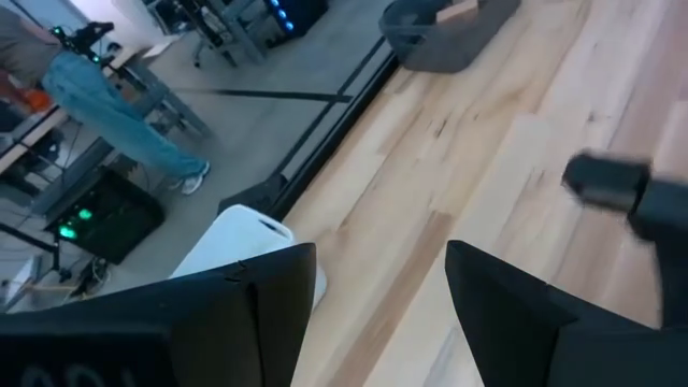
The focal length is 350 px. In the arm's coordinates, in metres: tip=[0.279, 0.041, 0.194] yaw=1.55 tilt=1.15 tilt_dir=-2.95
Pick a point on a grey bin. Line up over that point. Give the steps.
Grey bin: at (435, 47)
Going straight down, the gripper lands: below the picture
Offset right in the picture ~ 0.049 m
Offset up in the picture ~ 0.418 m
Picture right, in the arm's axes = (cos(yaw), sin(yaw)) = (cos(1.55), sin(1.55)) = (0.021, 1.000)
Picture up, in the arm's axes = (-sin(yaw), cos(yaw)) = (-1.000, 0.021)
Move = offset right * picture right + offset up * picture up = 0.049 * (0.021, 1.000) + 0.418 * (-1.000, 0.021) = (-0.417, 0.058) m
Goal = tip + move = (0.279, 0.041) + (-0.417, 0.058) = (-0.138, 0.099) m
Length of the move = sqrt((-0.417)**2 + 0.058**2) = 0.421 m
Lined up before moving (within 0.02 m)? 0.421 >= 0.02, so no
